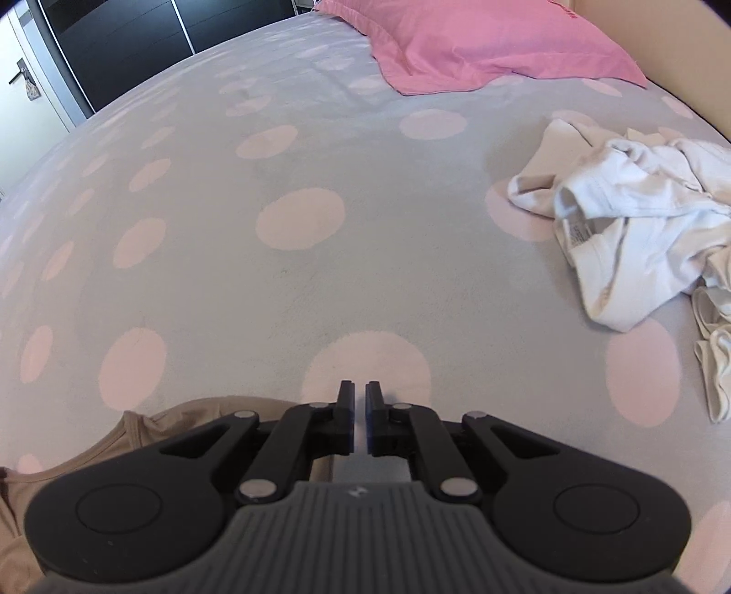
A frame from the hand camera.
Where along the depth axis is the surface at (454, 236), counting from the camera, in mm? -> 231
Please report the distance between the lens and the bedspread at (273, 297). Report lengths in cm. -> 22.7
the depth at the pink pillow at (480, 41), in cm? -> 34.9
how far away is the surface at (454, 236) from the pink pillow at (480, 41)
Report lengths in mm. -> 356
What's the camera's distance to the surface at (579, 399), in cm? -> 15.8
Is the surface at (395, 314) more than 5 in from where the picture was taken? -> yes
